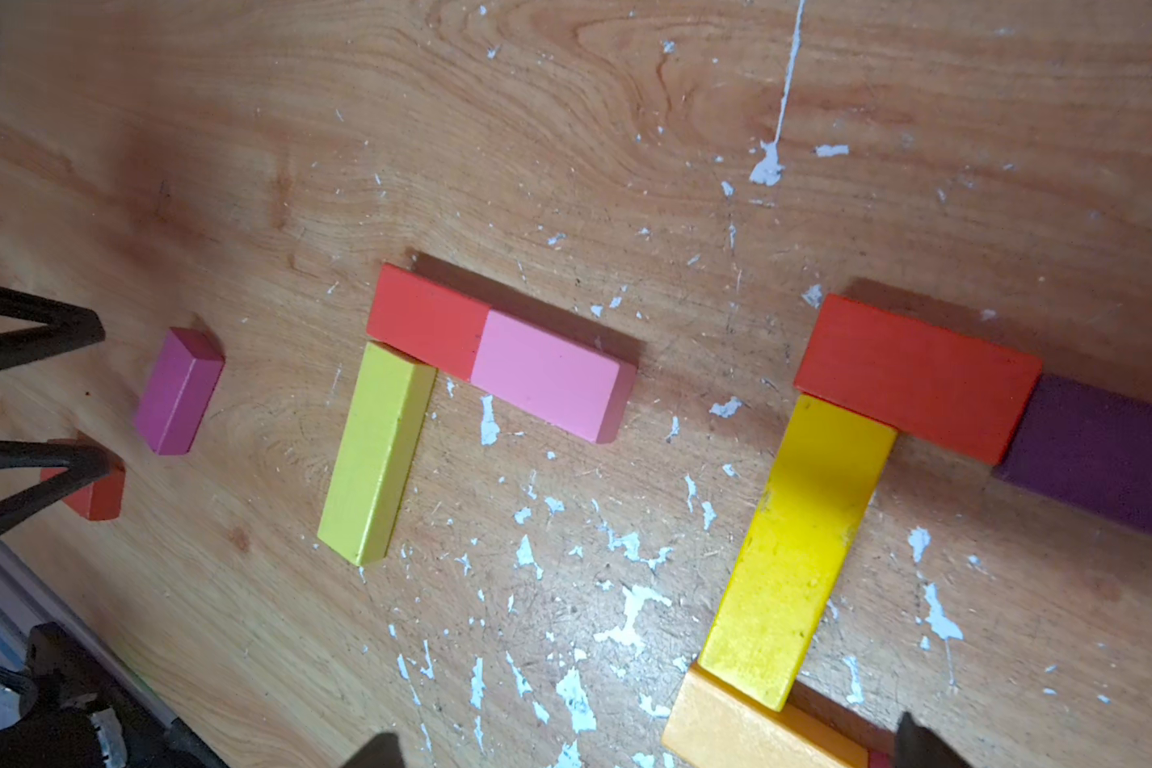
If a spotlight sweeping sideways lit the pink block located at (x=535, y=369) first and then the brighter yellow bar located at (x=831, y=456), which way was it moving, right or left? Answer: right
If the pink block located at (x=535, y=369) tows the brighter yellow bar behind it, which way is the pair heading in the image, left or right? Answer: left
